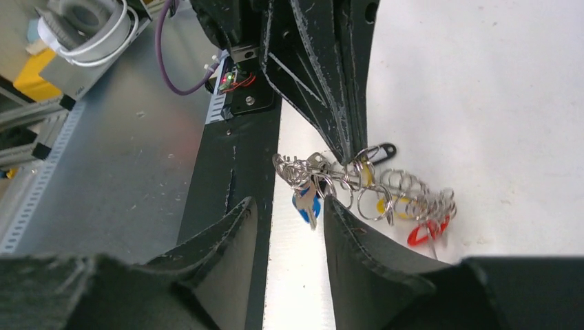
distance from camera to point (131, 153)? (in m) Somewhere near 0.488 meters.
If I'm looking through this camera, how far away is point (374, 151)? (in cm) About 32.5 centimeters.
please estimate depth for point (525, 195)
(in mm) Approximately 258 millimeters.
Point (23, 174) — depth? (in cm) 58.2 centimeters.
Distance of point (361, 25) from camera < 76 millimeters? Nope.
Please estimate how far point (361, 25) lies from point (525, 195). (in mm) Roughly 225 millimeters.
